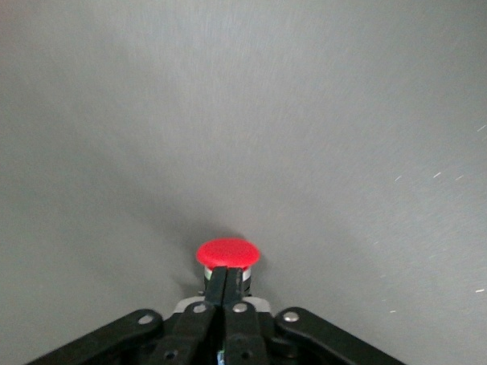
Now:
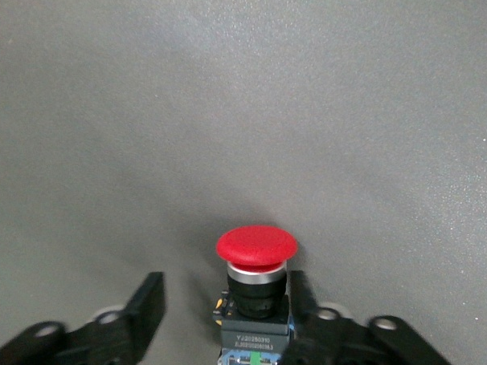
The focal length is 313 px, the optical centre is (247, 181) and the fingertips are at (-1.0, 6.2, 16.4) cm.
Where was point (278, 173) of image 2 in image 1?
[246, 197]
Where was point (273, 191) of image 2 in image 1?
[242, 210]
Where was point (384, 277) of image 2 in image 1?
[325, 280]
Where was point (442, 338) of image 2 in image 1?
[369, 326]
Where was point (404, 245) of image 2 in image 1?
[340, 255]
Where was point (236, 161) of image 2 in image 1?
[214, 187]
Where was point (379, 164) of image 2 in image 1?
[323, 193]
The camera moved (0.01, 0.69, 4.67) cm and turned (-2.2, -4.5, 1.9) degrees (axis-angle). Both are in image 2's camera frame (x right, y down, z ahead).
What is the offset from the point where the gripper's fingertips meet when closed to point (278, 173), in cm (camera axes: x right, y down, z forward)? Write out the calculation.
Match in image 1: (246, 197)
Lens distortion: small
Without the rotation = (246, 197) rotated by (2.2, 4.5, -1.9) degrees = (271, 185)
Shift in y = 185 - 173 = 12 px
Pixels from centre = 185 - 181 = 4 px
Depth = (focal length * move down - pixels from centre * move ahead) / shift = (313 * 0.69 - 4 * 4.67) / 12 = (215.97 - 18.68) / 12 = 197.29 / 12 = 16.4 cm
Right of the camera = (x - centre x) * depth / focal length = (278 - 247) * 16.4 / 313 = 1.6 cm
Down from the camera = (y - centre y) * depth / focal length = (173 - 181) * 16.4 / 313 = -0.4 cm
Offset = (right, down, depth) - fingertips = (1.6, -0.4, 16.4) - (-1.0, 6.2, 16.4) = (2.6, -6.6, 0.0) cm
If I closed now, would that point be between the fingertips? no
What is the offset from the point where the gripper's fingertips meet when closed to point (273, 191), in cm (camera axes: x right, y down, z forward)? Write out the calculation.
Match in image 1: (242, 210)
Lens distortion: small
Without the rotation = (242, 210) rotated by (2.2, 4.5, -1.9) degrees = (267, 198)
Shift in y = 198 - 191 = 7 px, too small to triangulate
Depth by eye ~ 16.5 cm
Right of the camera = (x - centre x) * depth / focal length = (273 - 247) * 16.5 / 313 = 1.4 cm
Down from the camera = (y - centre y) * depth / focal length = (191 - 181) * 16.5 / 313 = 0.5 cm
Offset = (right, down, depth) - fingertips = (1.4, 0.5, 16.5) - (-1.0, 6.2, 16.4) = (2.4, -5.7, 0.1) cm
If I closed now, would that point be between the fingertips? no
